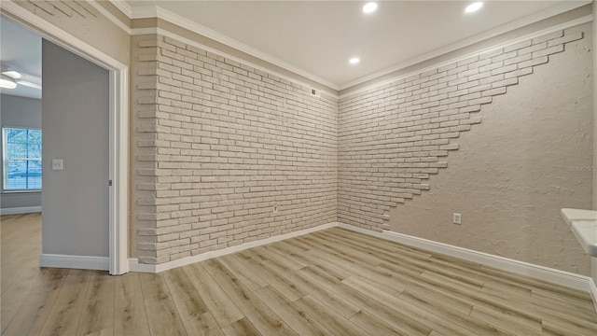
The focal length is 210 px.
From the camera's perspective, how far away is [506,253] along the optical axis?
2.38 m

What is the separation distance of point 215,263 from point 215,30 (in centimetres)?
286

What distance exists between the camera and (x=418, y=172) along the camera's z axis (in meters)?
3.08

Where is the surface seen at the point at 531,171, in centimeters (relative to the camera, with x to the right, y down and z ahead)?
(250, 4, 225)

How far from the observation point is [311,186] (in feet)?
12.5

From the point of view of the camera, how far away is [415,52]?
9.85 ft

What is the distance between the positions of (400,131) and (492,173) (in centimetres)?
124

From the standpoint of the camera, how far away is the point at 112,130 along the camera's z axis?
7.14 feet

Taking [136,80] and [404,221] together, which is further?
[404,221]

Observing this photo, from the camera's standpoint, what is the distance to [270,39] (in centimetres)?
278

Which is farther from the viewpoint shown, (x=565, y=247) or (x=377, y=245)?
(x=377, y=245)

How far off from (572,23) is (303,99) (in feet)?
10.1

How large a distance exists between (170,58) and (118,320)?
8.20ft

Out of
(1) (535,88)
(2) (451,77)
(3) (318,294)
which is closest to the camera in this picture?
(3) (318,294)

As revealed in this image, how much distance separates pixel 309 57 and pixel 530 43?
101 inches

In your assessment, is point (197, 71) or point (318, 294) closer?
point (318, 294)

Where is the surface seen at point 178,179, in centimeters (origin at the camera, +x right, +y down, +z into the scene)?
(-138, 13, 241)

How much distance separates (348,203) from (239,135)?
2378mm

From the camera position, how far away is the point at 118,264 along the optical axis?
217 centimetres

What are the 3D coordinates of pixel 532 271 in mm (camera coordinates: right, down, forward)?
(2486, 1097, 2227)

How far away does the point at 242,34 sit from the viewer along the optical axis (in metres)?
2.66

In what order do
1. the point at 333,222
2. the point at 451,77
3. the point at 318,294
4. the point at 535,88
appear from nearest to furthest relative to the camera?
1. the point at 318,294
2. the point at 535,88
3. the point at 451,77
4. the point at 333,222

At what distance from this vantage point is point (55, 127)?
237 centimetres
